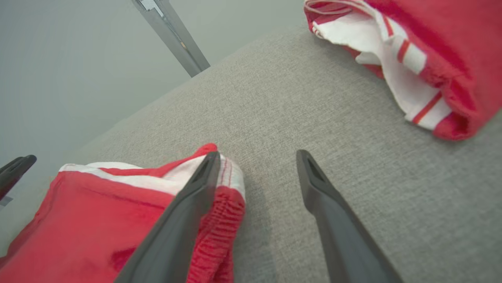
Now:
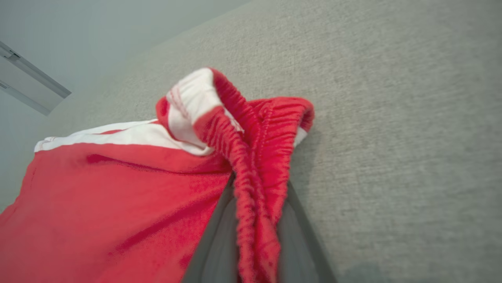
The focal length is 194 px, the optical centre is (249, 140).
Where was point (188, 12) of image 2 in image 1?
[119, 104]
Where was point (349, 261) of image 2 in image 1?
out of view
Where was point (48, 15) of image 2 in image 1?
out of view
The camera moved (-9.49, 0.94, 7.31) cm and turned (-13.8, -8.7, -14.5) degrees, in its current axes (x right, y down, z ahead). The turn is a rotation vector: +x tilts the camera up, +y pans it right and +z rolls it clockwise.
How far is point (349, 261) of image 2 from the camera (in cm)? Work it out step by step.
Same point in image 1: out of view, so can't triangulate
Depth by eye ≈ 7.0 cm
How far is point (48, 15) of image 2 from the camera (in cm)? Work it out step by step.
Same point in image 1: out of view, so can't triangulate
Depth by eye ≈ 57.5 cm
